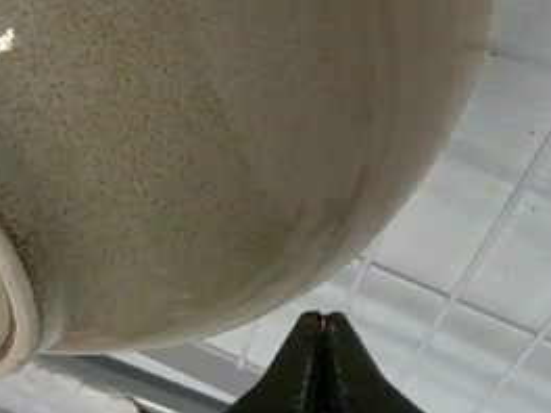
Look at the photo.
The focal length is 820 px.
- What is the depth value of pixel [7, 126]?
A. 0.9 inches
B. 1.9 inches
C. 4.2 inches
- C.
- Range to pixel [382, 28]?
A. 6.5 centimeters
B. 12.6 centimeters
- B.
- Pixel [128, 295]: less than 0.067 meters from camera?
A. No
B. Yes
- A.
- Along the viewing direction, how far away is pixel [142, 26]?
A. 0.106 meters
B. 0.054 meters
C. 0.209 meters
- A.
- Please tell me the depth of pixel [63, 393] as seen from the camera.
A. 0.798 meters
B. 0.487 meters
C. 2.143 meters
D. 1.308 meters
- B.
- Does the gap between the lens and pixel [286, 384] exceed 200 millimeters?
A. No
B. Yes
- A.
